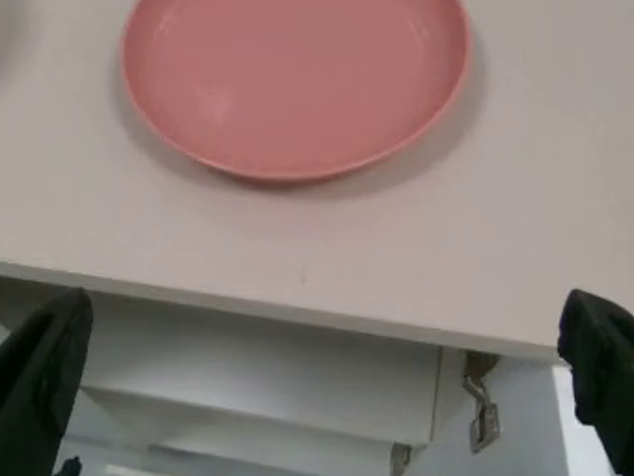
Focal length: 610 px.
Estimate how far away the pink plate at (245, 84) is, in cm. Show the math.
Actual size ≈ 15.8 cm
Endpoints: (127, 84), (459, 84)
Size in the image = 459 - 127 = 332 px
Distance from the camera = focal length · actual size / size in the image = 610 · 15.8 / 332 = 29.0 cm
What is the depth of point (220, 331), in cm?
64.1
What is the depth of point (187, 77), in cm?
31.2
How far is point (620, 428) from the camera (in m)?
0.102
